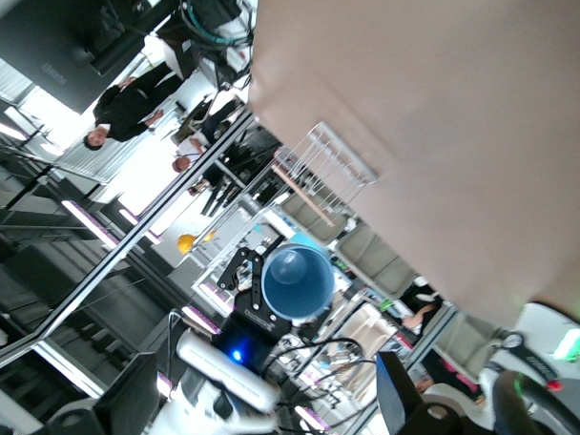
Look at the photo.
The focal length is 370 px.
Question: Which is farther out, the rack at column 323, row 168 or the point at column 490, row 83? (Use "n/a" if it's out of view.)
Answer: The rack at column 323, row 168

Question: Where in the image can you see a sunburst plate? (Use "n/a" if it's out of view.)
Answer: n/a

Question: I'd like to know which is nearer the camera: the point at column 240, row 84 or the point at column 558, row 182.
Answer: The point at column 558, row 182

